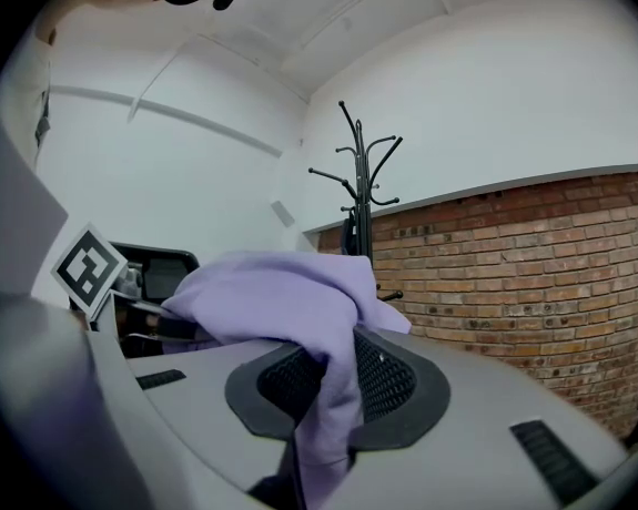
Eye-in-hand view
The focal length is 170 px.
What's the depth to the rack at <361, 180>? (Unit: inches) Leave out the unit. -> 21.4
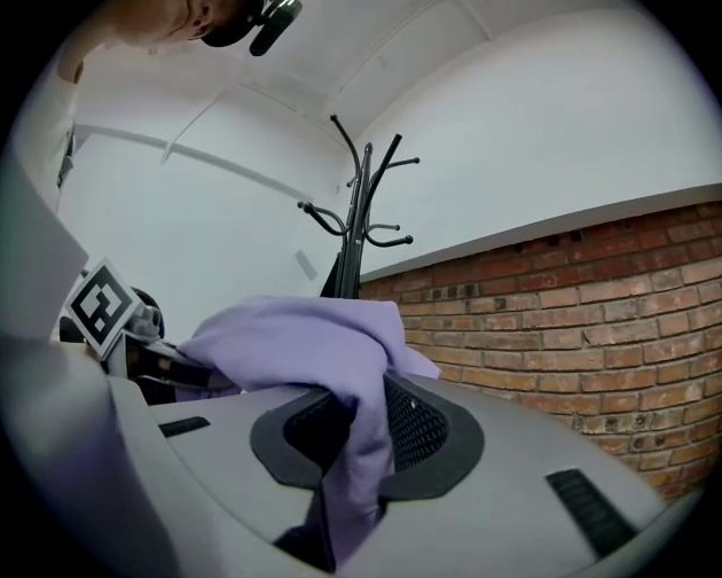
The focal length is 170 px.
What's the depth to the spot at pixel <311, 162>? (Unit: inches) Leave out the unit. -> 51.8
